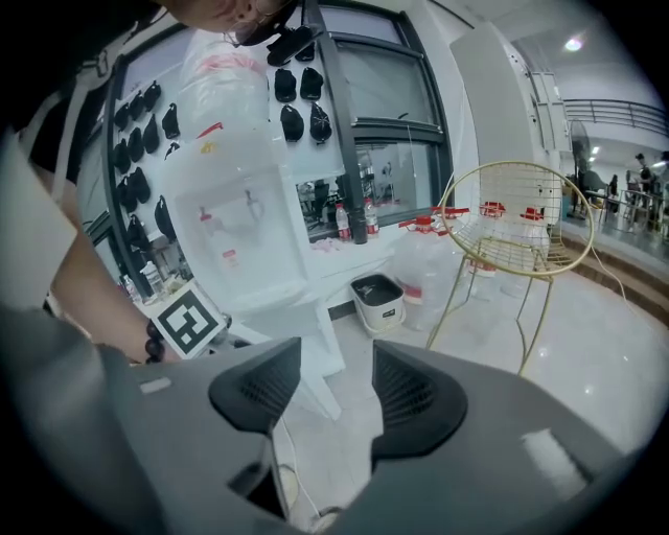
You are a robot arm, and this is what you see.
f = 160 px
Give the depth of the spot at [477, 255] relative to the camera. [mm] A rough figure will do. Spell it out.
three hundred sixty millimetres
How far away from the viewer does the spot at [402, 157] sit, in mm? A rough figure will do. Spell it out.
one thousand one hundred twenty-eight millimetres
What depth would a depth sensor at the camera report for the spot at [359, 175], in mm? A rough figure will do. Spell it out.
nine hundred eight millimetres
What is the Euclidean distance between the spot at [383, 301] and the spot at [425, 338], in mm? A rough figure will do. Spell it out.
two hundred seventy-five millimetres
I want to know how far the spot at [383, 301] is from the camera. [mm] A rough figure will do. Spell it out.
seven hundred forty-four millimetres
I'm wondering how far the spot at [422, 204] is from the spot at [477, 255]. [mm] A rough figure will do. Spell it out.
one thousand two hundred twenty-five millimetres
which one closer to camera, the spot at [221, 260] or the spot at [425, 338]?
the spot at [221, 260]
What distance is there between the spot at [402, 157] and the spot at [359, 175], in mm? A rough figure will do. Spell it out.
five hundred seventy-nine millimetres
